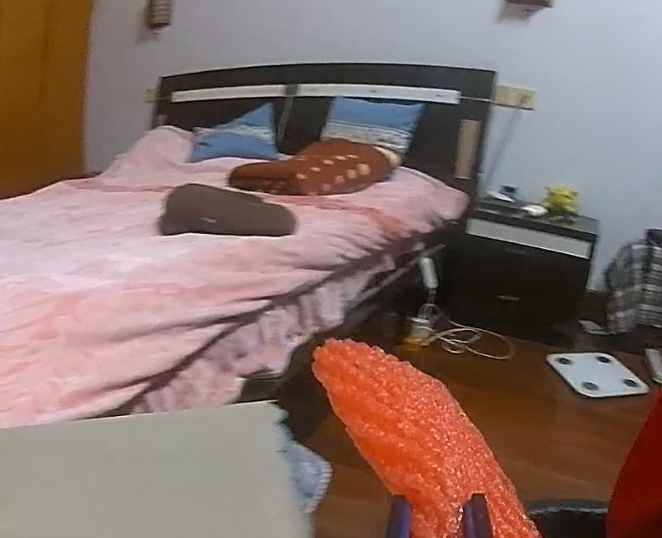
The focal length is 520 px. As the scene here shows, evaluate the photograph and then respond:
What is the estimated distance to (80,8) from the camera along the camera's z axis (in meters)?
2.94

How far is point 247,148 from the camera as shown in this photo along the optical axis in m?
2.28

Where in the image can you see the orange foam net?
[428, 478]

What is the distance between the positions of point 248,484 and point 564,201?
1833mm

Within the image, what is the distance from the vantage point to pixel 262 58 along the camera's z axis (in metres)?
2.52

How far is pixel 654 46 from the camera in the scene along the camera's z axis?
1661 mm

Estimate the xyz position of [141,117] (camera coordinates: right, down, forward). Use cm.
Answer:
(-121.6, -99.1, 300.7)

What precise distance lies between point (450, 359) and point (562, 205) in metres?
0.79

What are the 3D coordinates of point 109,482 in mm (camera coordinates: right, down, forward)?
(-197, 166, 380)

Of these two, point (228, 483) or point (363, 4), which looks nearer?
point (228, 483)

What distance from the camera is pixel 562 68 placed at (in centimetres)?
186.8

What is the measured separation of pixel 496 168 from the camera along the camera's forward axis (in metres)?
2.08

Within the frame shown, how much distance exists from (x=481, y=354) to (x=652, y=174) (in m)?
1.05

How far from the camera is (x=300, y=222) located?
4.275ft

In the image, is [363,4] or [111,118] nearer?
[363,4]

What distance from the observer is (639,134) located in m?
1.76

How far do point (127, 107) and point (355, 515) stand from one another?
2.96m

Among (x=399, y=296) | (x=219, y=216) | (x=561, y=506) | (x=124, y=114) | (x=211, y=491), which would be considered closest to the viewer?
(x=561, y=506)
